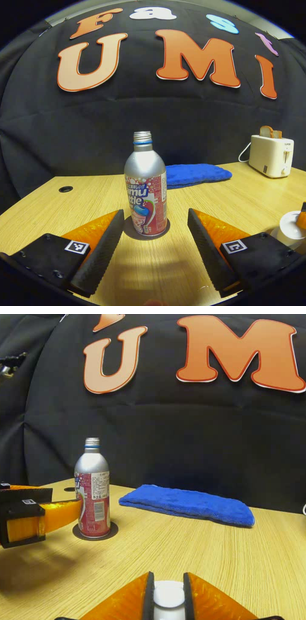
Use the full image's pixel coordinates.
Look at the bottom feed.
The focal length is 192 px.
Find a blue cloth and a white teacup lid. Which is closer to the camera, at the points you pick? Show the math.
Blue cloth: pixel (187, 504), depth ≈ 49.7 cm
White teacup lid: pixel (169, 596), depth ≈ 11.5 cm
Comparison: 11.5 < 49.7
Answer: white teacup lid
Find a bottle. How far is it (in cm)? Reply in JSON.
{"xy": [92, 489], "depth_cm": 32.3}
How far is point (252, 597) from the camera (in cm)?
20.9
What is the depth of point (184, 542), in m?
0.363
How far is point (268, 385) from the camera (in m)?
0.381
